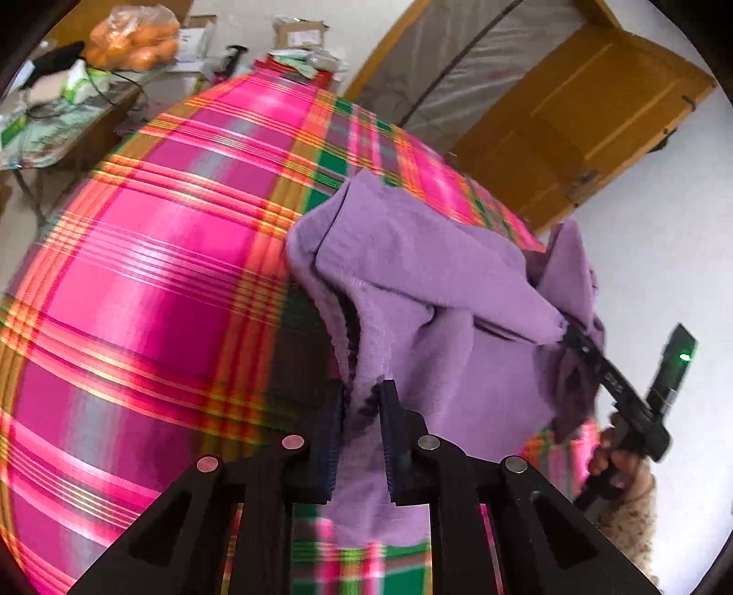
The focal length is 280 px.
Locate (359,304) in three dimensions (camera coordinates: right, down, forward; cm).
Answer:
(-0.3, -0.6, 14.9)

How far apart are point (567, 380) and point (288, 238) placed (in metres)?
0.338

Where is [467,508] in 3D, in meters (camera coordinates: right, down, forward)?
(0.024, 0.045, 0.052)

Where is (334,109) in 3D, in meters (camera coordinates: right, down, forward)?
(-0.047, -0.312, 0.345)

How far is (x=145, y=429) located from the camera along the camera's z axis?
95mm

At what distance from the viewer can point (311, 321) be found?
0.171 m

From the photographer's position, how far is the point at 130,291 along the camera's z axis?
115 millimetres

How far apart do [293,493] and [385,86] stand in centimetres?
184.8

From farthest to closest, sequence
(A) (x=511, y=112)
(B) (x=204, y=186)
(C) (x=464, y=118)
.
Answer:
(C) (x=464, y=118) → (A) (x=511, y=112) → (B) (x=204, y=186)

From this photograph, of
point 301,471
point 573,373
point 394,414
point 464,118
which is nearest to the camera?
point 301,471

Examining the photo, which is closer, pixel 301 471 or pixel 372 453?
pixel 301 471

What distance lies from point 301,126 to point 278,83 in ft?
0.507

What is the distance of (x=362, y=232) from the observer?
192 mm

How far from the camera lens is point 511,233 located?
0.480 metres

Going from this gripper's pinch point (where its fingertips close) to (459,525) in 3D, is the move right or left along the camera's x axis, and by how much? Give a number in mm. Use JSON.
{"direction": "right", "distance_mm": 21}

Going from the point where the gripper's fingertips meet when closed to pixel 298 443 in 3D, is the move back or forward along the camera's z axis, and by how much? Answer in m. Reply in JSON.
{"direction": "back", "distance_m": 0.053}

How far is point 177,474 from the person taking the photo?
0.094m

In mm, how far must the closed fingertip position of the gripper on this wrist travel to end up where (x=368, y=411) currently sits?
13

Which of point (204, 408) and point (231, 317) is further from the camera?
point (231, 317)

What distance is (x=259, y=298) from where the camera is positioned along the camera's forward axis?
0.159 m

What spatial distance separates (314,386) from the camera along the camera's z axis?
154 mm

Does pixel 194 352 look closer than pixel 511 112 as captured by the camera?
Yes

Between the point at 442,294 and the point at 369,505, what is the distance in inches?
5.89

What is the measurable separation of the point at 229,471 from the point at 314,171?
0.826 ft

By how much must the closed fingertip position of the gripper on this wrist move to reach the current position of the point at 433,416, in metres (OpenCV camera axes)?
(0.041, 0.026, 0.029)

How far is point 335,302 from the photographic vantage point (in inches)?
6.34

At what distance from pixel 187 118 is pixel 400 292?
268mm
